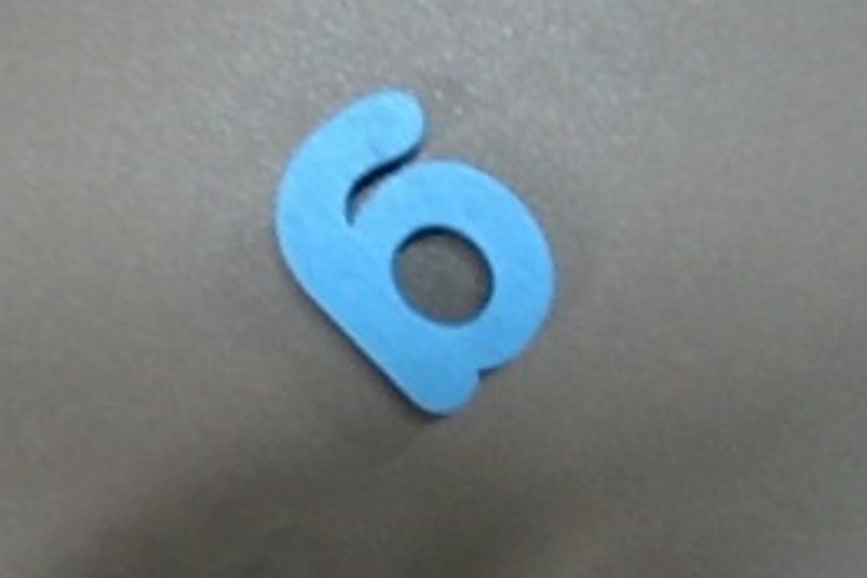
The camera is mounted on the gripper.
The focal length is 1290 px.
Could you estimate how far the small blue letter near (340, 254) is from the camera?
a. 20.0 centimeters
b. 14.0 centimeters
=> b.
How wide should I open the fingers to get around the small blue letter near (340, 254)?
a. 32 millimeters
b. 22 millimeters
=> b.
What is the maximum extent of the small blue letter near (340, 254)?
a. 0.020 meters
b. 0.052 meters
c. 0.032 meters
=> c.
